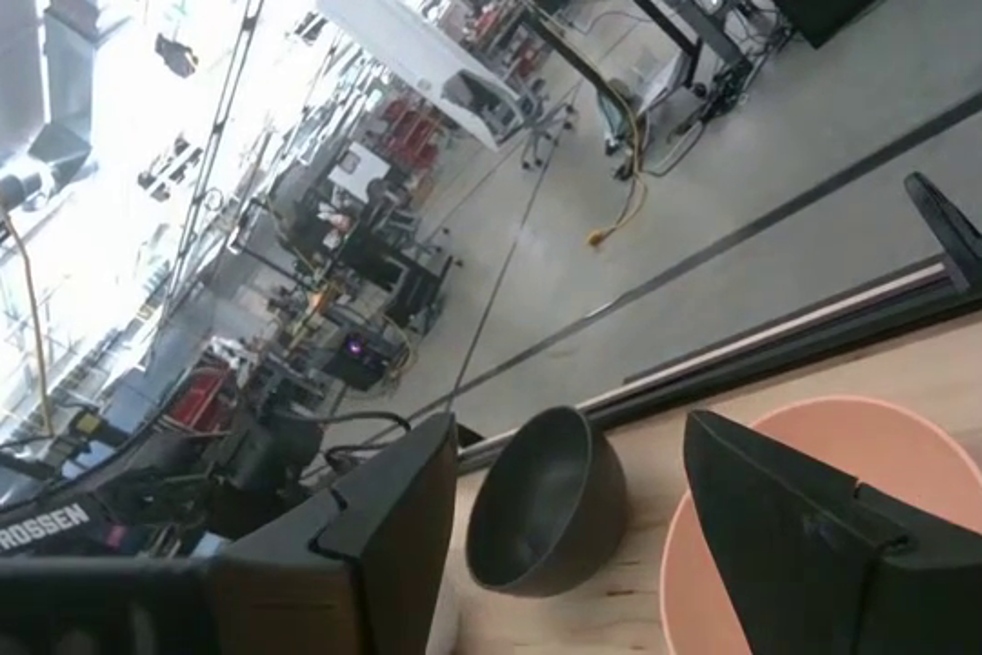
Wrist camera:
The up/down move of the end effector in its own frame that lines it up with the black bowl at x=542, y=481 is 248 millimetres down.
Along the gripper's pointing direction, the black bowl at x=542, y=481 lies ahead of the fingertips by 340 millimetres.
